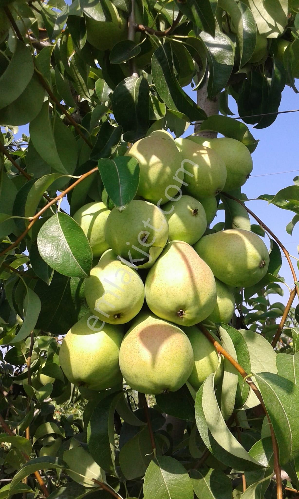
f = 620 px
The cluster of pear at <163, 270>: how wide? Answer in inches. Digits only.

7.5

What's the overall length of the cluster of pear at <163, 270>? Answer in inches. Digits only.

11.0

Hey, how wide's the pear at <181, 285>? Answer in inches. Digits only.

2.8

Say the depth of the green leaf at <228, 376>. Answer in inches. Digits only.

25.7

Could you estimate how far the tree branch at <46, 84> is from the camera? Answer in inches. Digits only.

27.4

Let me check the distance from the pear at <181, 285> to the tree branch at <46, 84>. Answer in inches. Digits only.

10.7

